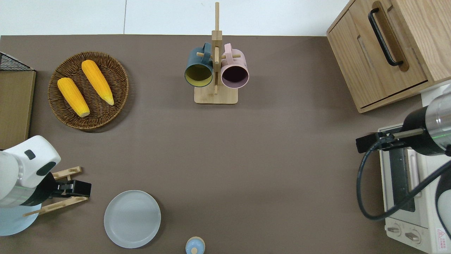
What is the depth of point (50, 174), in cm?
48.5
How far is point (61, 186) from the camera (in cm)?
50.2
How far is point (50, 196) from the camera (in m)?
0.503
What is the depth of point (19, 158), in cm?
41.4
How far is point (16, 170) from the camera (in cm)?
39.2
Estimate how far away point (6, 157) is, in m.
0.389
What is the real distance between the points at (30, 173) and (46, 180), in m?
0.068
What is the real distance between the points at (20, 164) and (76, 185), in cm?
12.2
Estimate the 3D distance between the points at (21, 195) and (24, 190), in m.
0.009
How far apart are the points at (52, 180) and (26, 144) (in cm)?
9.2
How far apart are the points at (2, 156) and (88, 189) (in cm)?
19.2
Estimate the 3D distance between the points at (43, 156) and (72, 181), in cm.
9.8
